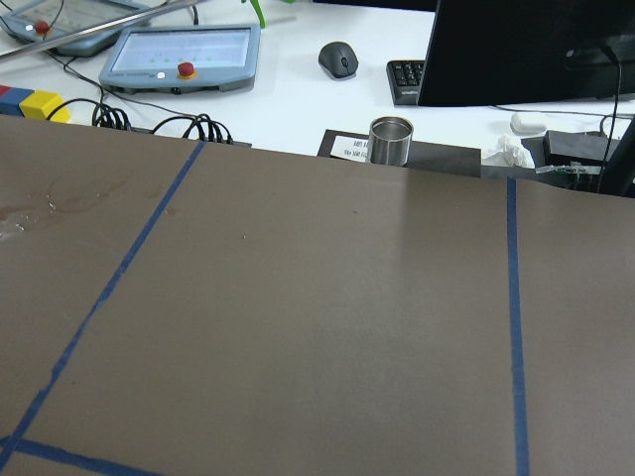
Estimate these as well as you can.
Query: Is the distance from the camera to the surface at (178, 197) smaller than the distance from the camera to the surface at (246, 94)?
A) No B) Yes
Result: B) Yes
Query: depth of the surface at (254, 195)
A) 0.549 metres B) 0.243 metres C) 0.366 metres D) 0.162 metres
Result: A) 0.549 metres
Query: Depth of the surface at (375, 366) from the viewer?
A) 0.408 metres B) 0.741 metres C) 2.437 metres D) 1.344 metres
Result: A) 0.408 metres
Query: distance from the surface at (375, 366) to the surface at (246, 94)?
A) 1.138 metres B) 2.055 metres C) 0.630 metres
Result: C) 0.630 metres
